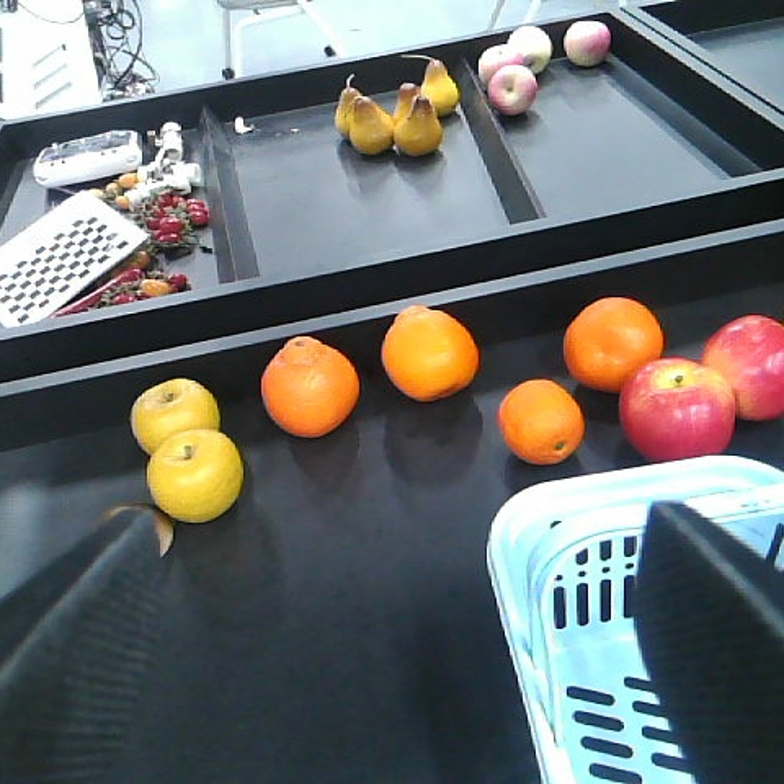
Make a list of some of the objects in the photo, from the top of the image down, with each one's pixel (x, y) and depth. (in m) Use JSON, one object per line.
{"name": "pink apple", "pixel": [585, 41], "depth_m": 1.415}
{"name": "pink apple", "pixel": [492, 59], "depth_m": 1.365}
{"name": "pink apple", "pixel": [512, 90], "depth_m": 1.286}
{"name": "yellow pear", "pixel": [407, 92], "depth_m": 1.262}
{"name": "yellow pear", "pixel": [348, 93], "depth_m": 1.277}
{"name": "yellow pear", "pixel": [371, 128], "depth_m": 1.248}
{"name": "yellow pear", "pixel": [420, 131], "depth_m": 1.225}
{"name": "white plastic device", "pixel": [110, 152], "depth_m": 1.272}
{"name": "orange fruit", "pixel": [610, 338], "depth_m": 0.743}
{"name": "orange fruit", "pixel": [428, 355], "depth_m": 0.759}
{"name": "orange fruit", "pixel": [309, 387], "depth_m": 0.747}
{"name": "pink apple", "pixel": [672, 409], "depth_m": 0.660}
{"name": "yellow apple", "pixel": [162, 410], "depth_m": 0.749}
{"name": "orange fruit", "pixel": [541, 423], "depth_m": 0.691}
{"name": "yellow apple", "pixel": [191, 476], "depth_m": 0.685}

